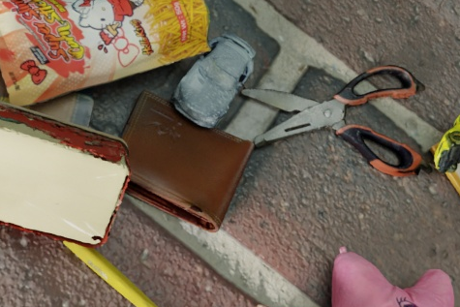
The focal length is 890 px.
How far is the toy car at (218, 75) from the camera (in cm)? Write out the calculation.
Edge pixels: (241, 38), (187, 119)
True span ≈ 9.4 cm
Span in pixels = sqrt((241 - 187)^2 + (119 - 38)^2) = 97 px
Distance from the camera = focal length * true span / span in pixels = 890 * 9.4 / 97 = 86.2 cm
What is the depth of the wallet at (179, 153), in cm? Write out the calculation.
Edge pixels: (122, 133), (236, 188)
True span ≈ 11.9 cm
Span in pixels = sqrt((236 - 122)^2 + (188 - 133)^2) = 127 px
Distance from the camera = focal length * true span / span in pixels = 890 * 11.9 / 127 = 83.4 cm
